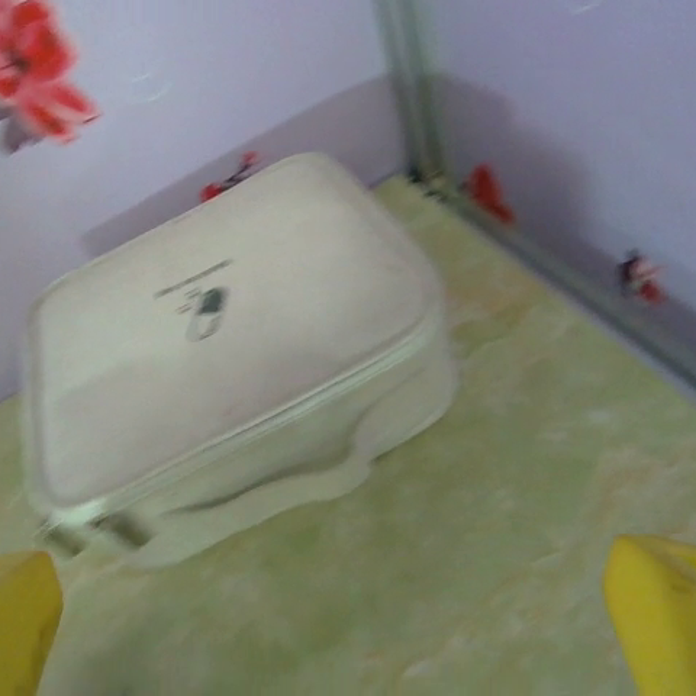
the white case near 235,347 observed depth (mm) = 329
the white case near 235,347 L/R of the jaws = left
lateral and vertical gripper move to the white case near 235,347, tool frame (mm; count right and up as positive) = -50, -65
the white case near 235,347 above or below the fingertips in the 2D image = above
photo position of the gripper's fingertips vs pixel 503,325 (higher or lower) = lower
